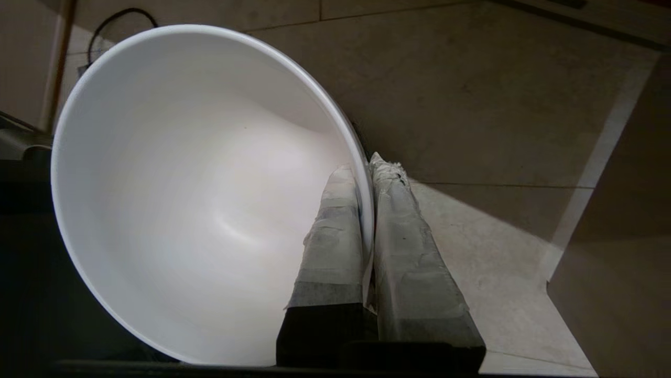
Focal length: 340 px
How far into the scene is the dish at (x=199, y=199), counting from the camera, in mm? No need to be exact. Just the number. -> 167
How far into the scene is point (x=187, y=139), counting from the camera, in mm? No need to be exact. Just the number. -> 156
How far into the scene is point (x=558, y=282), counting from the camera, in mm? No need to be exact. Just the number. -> 555
